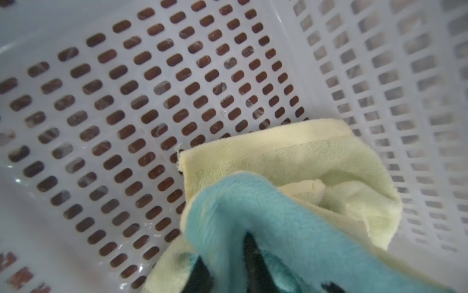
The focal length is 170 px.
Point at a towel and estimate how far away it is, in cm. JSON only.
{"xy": [311, 150], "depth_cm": 11.9}
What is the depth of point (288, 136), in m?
0.118
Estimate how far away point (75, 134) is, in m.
0.092
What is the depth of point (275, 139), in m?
0.117
